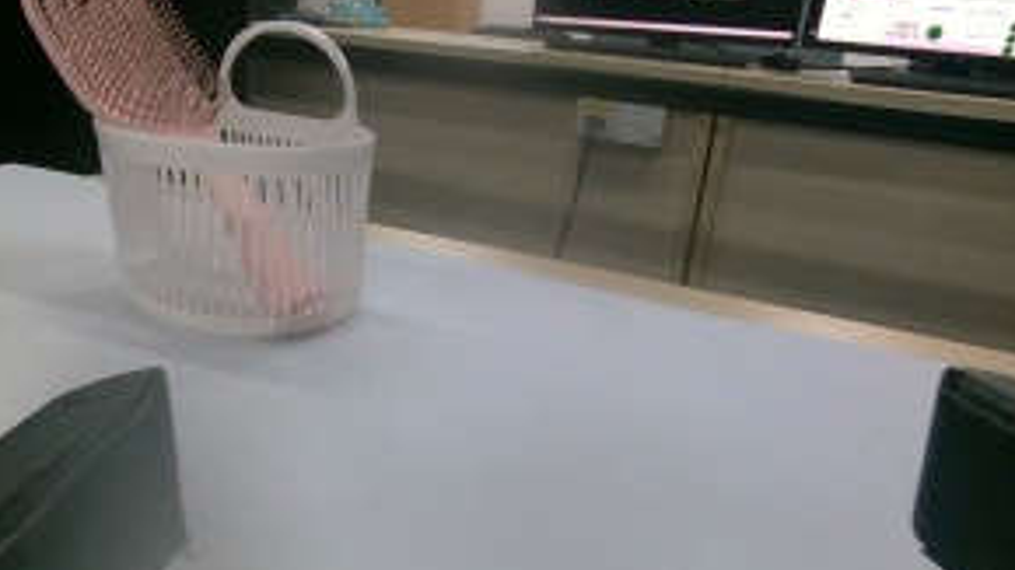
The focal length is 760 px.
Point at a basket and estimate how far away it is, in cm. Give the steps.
Location: (236, 201)
Opposite edges: (112, 206), (367, 162)
Span in the image = √((367 − 112)² + (206 − 162)²) = 259 px
Physical span ≈ 12.3 cm
Distance from the camera = focal length × physical span / span in the image = 760 × 12.3 / 259 = 36.1 cm
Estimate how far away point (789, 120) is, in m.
1.393
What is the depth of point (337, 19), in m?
1.944
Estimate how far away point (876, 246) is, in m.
1.416
